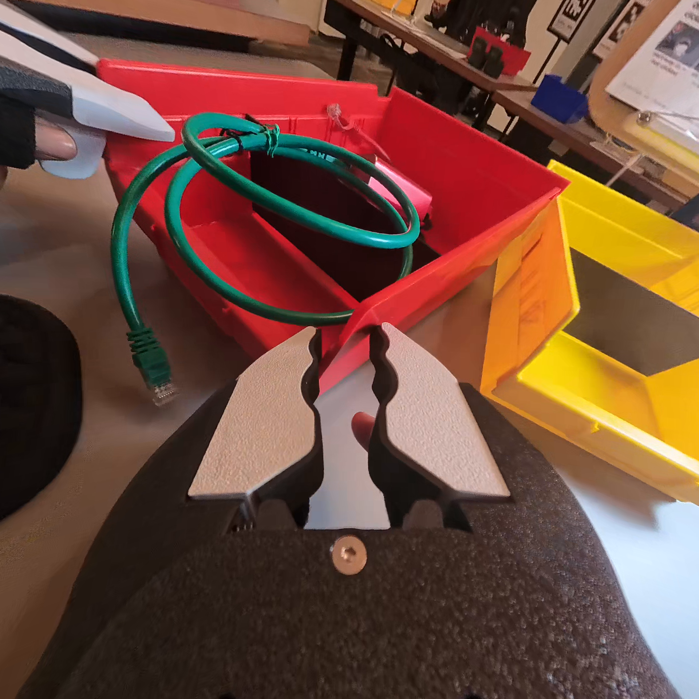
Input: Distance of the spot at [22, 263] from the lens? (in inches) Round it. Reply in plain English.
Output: Looking through the camera, the spot at [22, 263] is about 7 inches away.
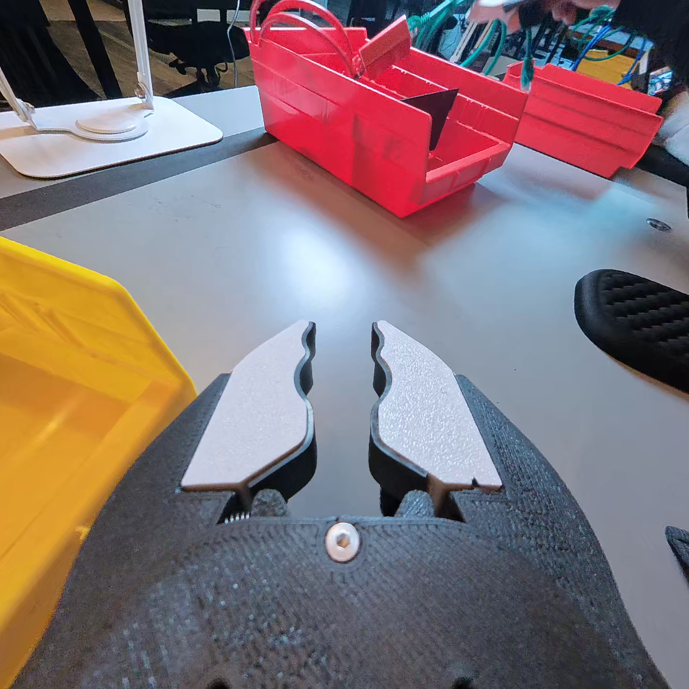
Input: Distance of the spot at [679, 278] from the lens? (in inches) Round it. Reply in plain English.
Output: Looking through the camera, the spot at [679, 278] is about 14 inches away.
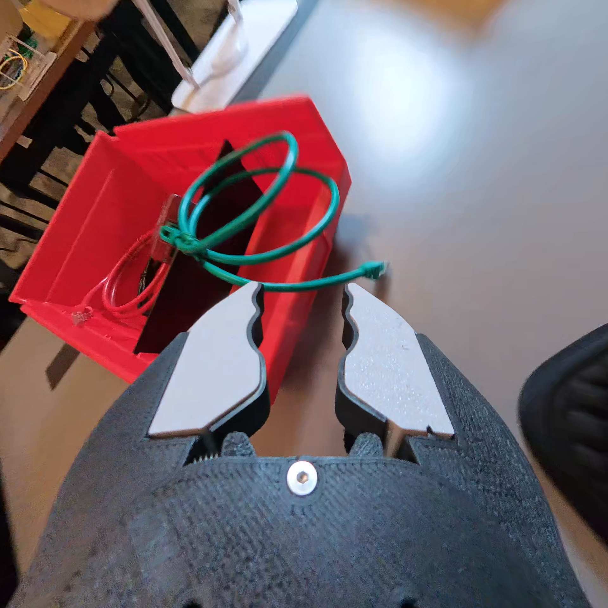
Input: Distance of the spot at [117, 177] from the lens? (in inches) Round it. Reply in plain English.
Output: Looking through the camera, the spot at [117, 177] is about 12 inches away.
